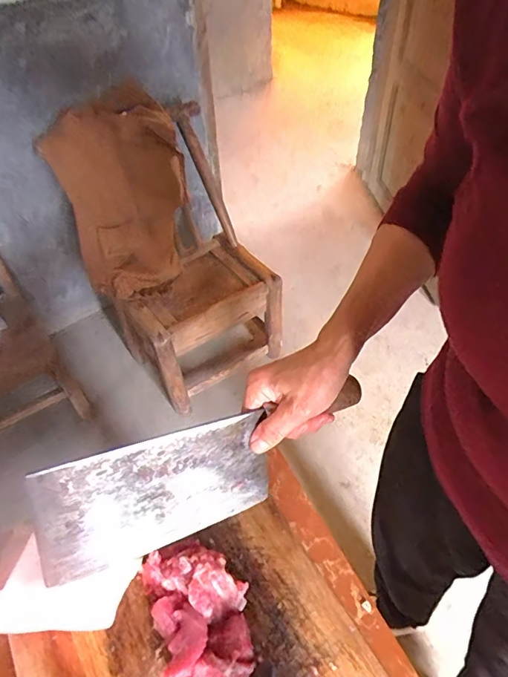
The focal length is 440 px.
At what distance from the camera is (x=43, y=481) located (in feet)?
1.008

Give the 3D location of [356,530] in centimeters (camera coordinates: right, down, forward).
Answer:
(24.9, 46.8, 108.2)

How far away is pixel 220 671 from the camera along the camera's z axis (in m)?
0.370

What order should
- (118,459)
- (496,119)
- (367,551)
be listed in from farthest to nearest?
(367,551), (118,459), (496,119)

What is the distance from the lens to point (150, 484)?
0.350 meters

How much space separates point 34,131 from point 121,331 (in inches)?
24.88

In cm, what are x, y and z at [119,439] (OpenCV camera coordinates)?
(-41.8, 31.4, 137.5)

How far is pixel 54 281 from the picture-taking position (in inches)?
53.57

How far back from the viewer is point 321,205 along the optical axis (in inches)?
77.43

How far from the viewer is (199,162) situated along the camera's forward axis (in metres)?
1.220

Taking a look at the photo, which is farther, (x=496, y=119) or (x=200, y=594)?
(x=200, y=594)

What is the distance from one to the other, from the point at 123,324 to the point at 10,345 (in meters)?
0.473

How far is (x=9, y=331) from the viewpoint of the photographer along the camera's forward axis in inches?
40.03

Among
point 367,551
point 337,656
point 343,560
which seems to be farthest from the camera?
point 367,551

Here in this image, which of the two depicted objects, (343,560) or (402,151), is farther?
(402,151)

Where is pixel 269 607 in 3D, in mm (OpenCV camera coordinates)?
(15, 253, 418)

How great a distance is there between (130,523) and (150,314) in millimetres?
826

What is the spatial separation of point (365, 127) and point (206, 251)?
1.048m

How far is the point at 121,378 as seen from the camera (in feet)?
4.539

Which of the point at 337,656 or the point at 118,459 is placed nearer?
the point at 118,459

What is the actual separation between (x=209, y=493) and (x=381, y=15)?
187.6cm

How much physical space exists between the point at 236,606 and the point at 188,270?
3.141ft

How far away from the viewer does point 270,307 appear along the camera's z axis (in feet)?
4.069
